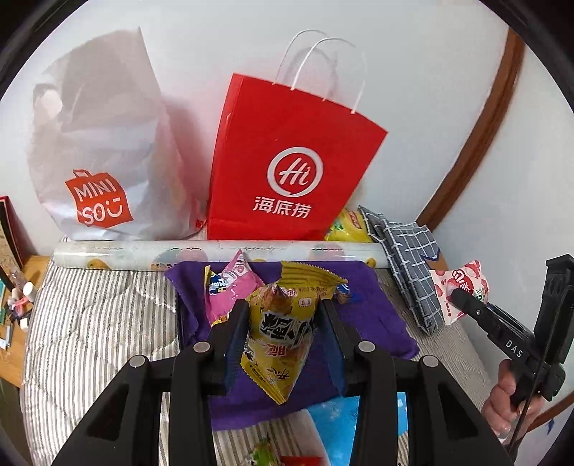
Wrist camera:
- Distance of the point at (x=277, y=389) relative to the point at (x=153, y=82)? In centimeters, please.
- 32.1 centimeters
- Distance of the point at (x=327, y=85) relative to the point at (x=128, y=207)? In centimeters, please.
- 37.0 centimeters
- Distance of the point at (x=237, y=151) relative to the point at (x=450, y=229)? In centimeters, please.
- 69.8 centimeters
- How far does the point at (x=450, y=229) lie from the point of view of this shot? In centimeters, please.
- 57.8 centimeters
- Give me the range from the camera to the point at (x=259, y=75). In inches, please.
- 10.5 inches
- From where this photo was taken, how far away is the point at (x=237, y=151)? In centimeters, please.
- 26.7 centimeters
